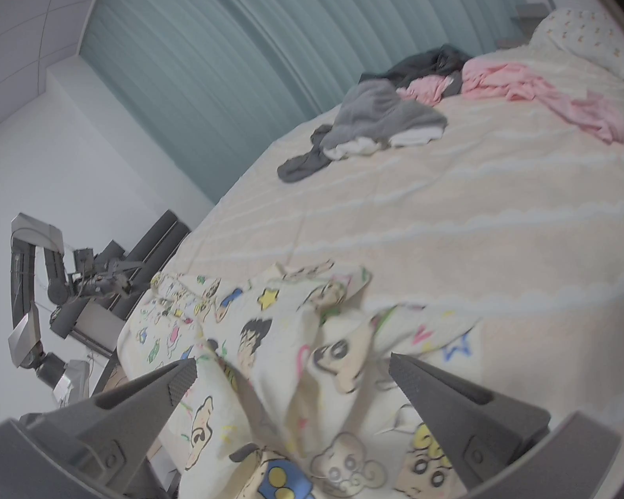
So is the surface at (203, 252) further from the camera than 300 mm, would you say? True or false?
True.
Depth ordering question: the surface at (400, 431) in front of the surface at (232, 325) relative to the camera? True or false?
True.
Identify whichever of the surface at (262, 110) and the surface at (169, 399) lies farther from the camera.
The surface at (262, 110).
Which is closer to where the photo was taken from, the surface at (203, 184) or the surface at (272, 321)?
The surface at (272, 321).
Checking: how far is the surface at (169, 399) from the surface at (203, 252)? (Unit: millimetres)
499 mm.
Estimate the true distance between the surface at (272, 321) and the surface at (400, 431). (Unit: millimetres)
112 mm.
